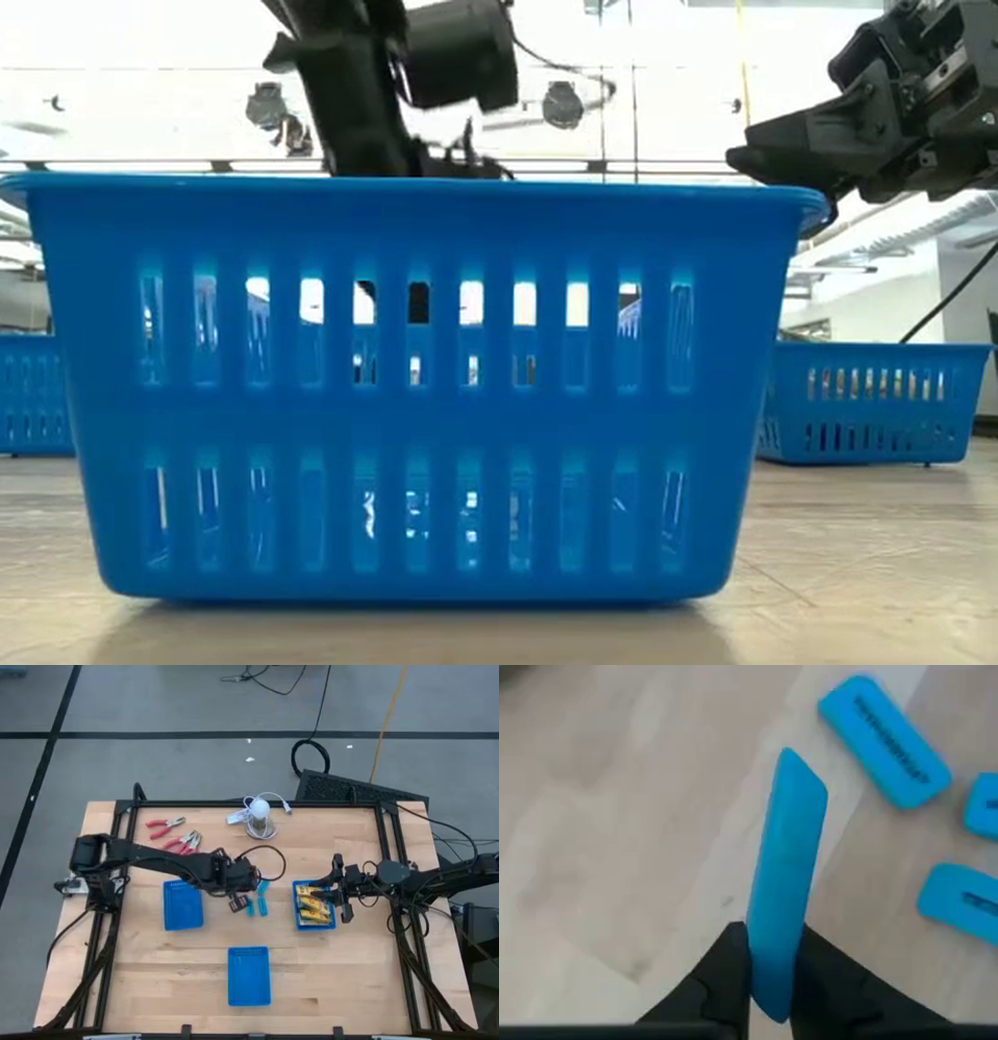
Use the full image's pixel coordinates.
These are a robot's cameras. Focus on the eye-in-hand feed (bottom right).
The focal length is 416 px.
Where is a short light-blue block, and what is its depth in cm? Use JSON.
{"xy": [787, 852], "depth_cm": 8.6}
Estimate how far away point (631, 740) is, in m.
0.19
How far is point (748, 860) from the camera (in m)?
0.17
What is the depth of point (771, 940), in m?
0.09
